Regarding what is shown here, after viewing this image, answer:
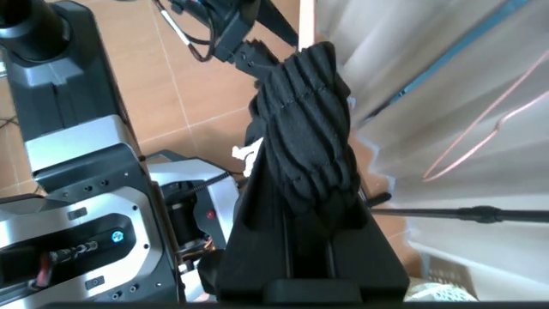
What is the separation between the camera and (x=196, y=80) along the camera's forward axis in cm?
141.8

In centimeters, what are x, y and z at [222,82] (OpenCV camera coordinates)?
(-25.0, -37.7, 142.6)

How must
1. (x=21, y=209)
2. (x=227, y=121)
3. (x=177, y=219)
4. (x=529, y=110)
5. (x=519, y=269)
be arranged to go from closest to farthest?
(x=21, y=209), (x=529, y=110), (x=519, y=269), (x=177, y=219), (x=227, y=121)

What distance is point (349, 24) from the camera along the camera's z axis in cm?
115.8

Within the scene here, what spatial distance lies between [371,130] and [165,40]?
1.13 meters

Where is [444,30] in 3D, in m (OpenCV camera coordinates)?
(0.452, -0.328, 0.711)

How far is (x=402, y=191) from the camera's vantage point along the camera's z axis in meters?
1.24

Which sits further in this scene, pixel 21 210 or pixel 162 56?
pixel 162 56

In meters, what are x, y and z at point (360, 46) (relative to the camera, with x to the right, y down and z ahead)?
(0.340, -0.416, 1.047)

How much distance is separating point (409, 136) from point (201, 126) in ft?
3.09

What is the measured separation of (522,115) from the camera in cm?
56.8

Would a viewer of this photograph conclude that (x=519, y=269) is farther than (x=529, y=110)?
Yes

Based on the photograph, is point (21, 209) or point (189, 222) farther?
point (189, 222)

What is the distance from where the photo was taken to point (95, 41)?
0.47 metres

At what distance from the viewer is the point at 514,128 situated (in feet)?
2.01

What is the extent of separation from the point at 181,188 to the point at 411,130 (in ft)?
3.00

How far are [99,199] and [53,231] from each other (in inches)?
2.90

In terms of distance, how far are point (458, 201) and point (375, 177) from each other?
1.777 ft

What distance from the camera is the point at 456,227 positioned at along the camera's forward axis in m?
1.00

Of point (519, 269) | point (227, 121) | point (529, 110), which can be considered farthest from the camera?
point (227, 121)

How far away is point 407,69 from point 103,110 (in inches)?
33.59

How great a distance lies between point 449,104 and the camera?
80.8 centimetres

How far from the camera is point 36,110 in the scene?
0.44 metres
